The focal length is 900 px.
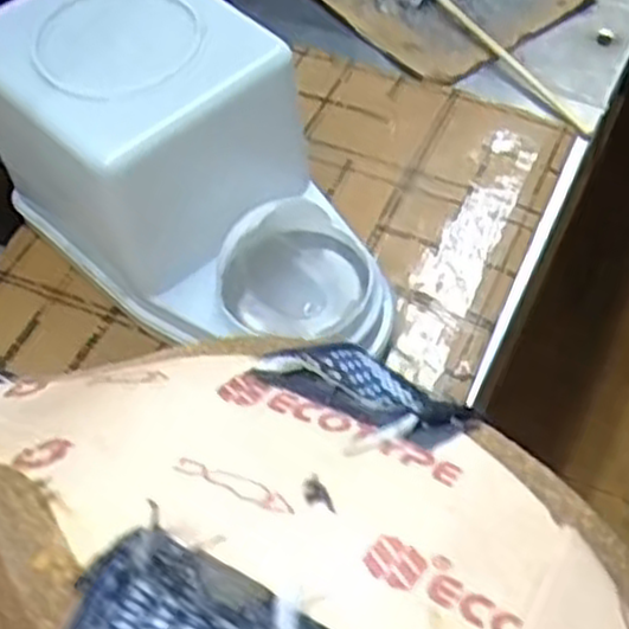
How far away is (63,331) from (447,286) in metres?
0.177

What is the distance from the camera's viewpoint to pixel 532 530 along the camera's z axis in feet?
0.466

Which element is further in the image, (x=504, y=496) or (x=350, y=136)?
(x=350, y=136)

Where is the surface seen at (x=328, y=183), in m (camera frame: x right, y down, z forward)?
(0.008, -0.066, 0.464)

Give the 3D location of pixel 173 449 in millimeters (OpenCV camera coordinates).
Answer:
(-23, 23, 151)

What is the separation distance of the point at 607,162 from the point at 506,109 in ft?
3.847

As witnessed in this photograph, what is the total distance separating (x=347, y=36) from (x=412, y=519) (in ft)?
1.439

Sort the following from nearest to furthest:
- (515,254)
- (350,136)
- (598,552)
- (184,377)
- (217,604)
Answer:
(217,604)
(598,552)
(184,377)
(515,254)
(350,136)

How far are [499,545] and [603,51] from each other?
451mm

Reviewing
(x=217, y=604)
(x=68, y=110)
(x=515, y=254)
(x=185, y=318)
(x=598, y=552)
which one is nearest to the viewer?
(x=217, y=604)

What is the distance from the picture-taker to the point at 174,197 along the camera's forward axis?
0.360m

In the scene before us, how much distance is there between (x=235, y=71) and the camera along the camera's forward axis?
35.8 centimetres

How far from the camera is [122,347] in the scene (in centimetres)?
41.0

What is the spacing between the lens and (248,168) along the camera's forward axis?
38.2cm

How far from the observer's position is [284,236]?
404 mm

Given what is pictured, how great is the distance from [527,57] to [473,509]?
42.6 cm

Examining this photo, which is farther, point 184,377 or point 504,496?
point 184,377

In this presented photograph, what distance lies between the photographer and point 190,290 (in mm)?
384

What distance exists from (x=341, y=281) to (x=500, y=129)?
0.480 feet

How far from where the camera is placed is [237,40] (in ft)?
1.208

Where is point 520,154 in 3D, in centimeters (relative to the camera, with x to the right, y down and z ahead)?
(10.7, -8.2, 46.7)

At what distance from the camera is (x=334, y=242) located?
401 mm
